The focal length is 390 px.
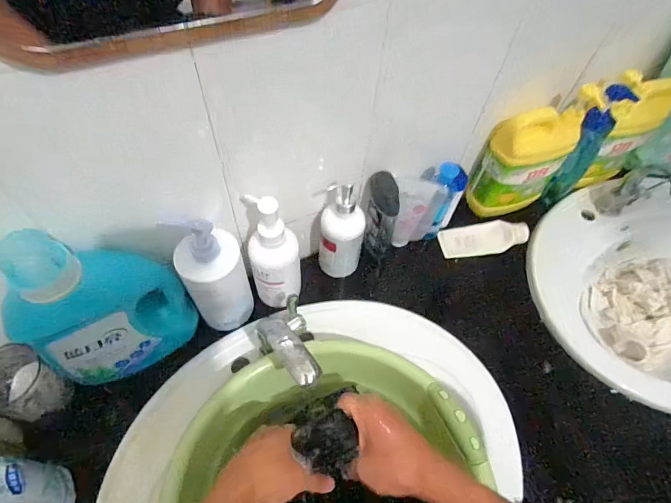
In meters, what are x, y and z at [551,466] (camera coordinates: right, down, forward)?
(0.317, 0.315, 0.576)

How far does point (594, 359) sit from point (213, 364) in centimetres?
58.7

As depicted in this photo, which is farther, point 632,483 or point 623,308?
point 623,308

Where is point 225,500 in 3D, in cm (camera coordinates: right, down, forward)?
(-9.4, 21.3, 33.7)

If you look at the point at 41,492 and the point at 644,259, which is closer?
the point at 41,492

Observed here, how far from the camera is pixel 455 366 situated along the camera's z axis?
60.6cm

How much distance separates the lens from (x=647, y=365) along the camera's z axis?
0.687 meters

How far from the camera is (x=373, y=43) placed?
1.927 feet

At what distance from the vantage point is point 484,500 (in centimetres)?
33.6

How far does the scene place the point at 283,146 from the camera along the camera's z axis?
23.28 inches

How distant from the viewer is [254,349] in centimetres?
59.3

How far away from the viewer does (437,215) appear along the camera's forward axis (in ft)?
2.219

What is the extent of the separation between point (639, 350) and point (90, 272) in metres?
0.864

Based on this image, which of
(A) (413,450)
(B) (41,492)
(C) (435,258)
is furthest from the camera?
(C) (435,258)

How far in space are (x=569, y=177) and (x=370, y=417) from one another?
0.605m

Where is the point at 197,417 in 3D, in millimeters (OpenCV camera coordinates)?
(-164, 197, 469)

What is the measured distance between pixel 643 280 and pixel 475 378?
0.502m

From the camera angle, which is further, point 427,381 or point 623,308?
point 623,308

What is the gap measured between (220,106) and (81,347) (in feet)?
1.133

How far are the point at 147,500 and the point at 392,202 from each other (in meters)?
0.510

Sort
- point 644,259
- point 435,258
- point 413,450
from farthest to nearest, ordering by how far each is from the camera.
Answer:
point 644,259 > point 435,258 > point 413,450

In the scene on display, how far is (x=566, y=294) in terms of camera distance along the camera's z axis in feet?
2.241

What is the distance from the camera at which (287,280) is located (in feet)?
1.895
